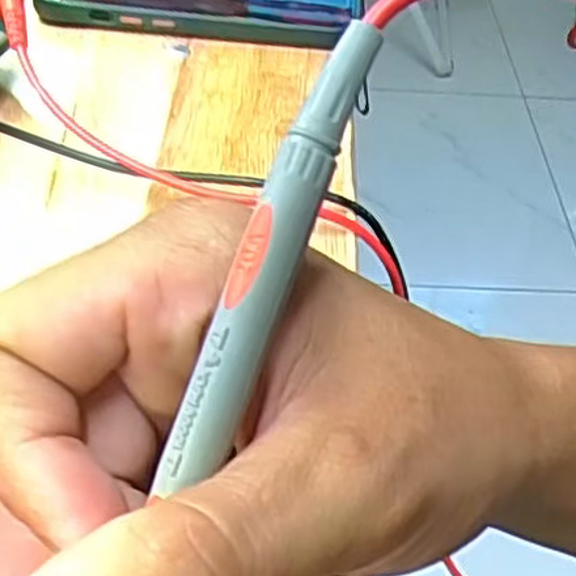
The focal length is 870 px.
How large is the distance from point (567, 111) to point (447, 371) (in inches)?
74.43

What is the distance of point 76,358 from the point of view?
0.143 meters

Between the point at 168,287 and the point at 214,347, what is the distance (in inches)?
0.55

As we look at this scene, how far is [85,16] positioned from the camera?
398mm

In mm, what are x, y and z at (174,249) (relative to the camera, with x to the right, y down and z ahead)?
(-19, -7, 147)

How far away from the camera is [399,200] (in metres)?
1.620

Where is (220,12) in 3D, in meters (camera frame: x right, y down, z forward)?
(-0.031, -0.126, 0.397)

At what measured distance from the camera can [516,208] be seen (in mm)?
1627

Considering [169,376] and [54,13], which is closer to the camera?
[169,376]

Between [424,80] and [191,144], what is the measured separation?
1.681m

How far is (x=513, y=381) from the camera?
6.90 inches

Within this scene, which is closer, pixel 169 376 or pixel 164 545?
pixel 164 545

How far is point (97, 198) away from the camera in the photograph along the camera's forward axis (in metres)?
0.313

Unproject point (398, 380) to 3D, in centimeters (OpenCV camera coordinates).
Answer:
(1.9, 1.6, 15.1)

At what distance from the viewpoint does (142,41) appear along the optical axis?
397 mm

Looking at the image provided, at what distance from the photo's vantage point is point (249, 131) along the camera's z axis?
0.344m

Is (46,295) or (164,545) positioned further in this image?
(46,295)

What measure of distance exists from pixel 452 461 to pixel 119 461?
0.192 ft

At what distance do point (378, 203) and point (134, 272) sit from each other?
1.502m

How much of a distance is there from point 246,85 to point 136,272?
24.1cm

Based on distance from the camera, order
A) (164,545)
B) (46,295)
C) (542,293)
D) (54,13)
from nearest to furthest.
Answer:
1. (164,545)
2. (46,295)
3. (54,13)
4. (542,293)

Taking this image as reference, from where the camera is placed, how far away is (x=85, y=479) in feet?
0.451

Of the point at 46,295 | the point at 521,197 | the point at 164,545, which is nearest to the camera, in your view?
the point at 164,545
